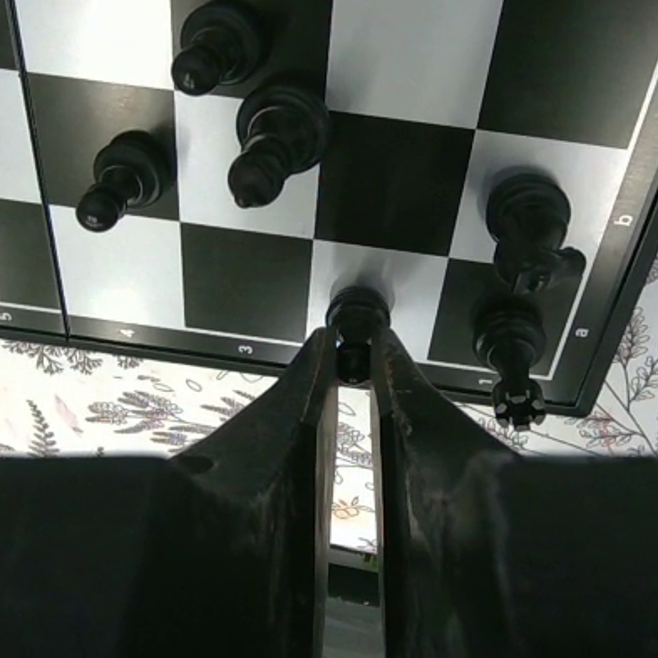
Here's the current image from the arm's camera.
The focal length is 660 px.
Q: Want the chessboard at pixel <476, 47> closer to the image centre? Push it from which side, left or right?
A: right
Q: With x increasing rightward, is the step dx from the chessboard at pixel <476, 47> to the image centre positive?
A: no
